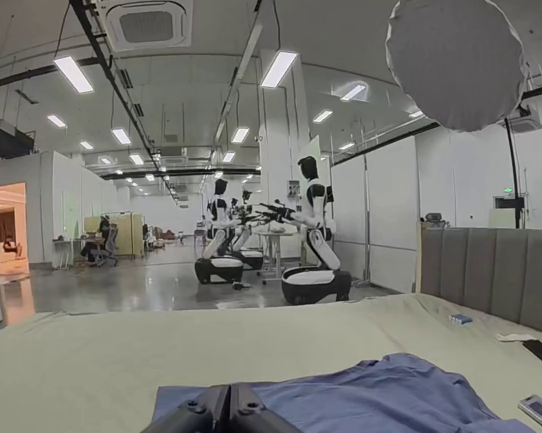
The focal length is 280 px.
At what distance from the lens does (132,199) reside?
25.513ft

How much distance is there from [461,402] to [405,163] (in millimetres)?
3006

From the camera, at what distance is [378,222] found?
3569mm

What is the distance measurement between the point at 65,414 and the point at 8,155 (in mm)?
8003

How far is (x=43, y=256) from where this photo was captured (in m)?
5.523

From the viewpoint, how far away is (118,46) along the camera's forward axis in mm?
2949

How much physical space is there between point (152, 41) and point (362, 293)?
13.421 feet

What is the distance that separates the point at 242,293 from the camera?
351.1 cm

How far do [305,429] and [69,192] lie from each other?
330.26 inches

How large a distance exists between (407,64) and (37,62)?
7158mm

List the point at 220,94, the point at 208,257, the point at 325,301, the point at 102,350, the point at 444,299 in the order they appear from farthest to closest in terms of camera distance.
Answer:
1. the point at 220,94
2. the point at 208,257
3. the point at 325,301
4. the point at 444,299
5. the point at 102,350

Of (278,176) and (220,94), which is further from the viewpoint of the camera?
(220,94)

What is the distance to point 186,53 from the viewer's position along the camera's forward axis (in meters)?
6.231

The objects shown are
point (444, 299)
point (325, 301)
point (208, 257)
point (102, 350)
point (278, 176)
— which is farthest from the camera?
point (278, 176)

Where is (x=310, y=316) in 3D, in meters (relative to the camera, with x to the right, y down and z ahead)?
(0.160, 0.386, 1.059)

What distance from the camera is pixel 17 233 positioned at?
5498 millimetres

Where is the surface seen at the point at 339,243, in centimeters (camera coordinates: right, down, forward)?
(111.7, 41.8, 454.9)

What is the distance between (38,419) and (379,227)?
3.725 m

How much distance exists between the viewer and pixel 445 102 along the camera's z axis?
1.359 m

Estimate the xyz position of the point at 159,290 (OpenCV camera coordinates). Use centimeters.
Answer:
(-159.8, 104.7, 375.9)

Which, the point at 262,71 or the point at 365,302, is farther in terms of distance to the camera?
the point at 262,71

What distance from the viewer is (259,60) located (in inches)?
263.98

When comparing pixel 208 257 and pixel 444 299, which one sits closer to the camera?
pixel 444 299
